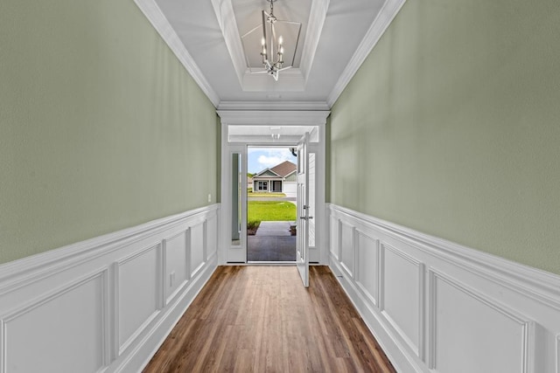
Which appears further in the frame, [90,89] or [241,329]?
[241,329]

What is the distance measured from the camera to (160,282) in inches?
91.4

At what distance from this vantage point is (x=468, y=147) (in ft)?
4.29

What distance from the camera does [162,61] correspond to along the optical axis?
2361 mm

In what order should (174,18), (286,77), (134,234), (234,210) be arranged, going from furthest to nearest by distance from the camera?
1. (234,210)
2. (286,77)
3. (174,18)
4. (134,234)

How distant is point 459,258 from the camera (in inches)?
52.6

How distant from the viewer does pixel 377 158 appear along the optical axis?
8.09 ft

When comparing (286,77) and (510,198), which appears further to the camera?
(286,77)

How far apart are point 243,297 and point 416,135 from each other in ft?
8.27

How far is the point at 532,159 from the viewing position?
98 cm

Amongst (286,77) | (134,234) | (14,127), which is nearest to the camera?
(14,127)

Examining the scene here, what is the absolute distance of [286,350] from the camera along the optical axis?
224cm

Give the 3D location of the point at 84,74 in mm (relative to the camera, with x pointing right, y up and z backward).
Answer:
(-966, 553, -1417)

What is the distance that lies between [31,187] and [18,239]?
0.20 m

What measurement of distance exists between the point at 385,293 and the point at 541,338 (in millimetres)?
1354

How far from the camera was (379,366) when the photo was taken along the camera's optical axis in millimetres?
2039

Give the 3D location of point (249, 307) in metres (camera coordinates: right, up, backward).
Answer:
(-0.32, -1.28, -3.03)

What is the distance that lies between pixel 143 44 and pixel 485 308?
2532 millimetres

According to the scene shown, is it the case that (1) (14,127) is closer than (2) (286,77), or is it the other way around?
(1) (14,127)

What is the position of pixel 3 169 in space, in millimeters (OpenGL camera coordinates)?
(-971, 61, -1006)

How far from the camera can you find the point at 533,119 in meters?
0.98

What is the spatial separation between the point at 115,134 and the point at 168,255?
122 cm

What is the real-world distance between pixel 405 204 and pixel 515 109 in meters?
0.97
